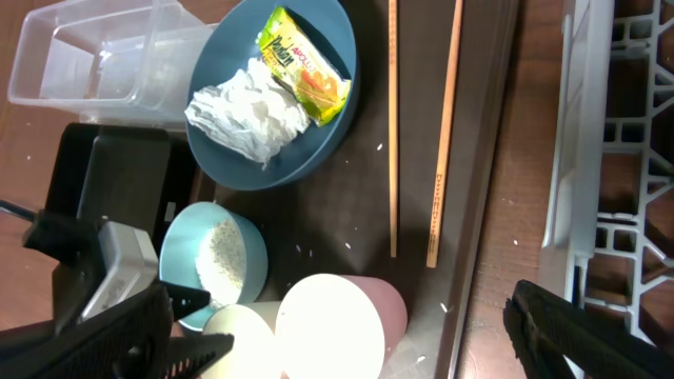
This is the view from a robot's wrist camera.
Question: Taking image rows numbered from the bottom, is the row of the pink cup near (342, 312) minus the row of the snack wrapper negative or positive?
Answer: Negative.

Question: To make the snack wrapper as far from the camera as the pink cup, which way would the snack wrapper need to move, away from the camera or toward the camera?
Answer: Toward the camera.

